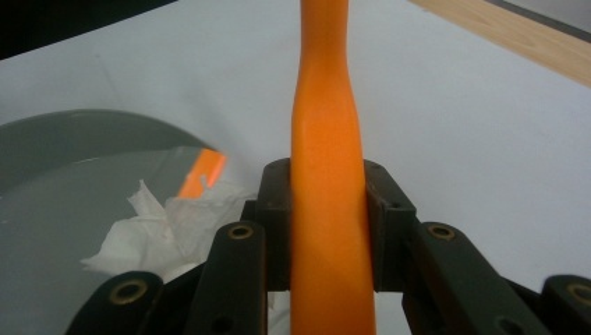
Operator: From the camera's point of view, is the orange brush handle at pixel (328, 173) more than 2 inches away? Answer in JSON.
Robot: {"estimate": true}
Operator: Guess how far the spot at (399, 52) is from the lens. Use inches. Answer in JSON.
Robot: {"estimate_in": 10.6}
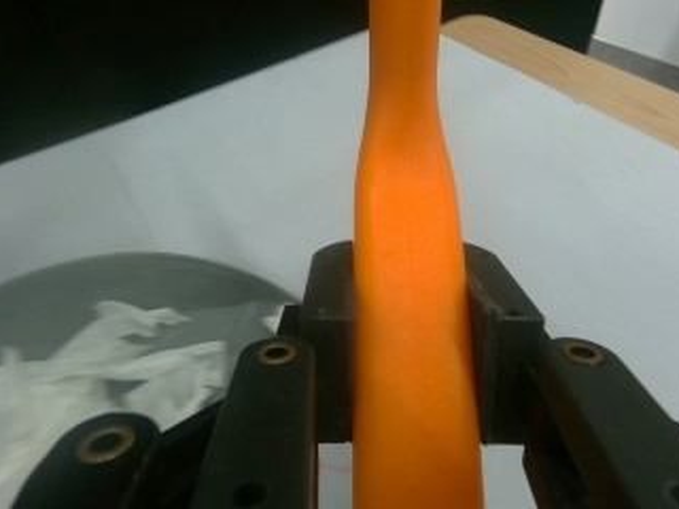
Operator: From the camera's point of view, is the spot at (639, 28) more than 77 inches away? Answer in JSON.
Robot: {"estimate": false}
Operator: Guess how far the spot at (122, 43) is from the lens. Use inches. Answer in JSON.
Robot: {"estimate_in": 36.1}
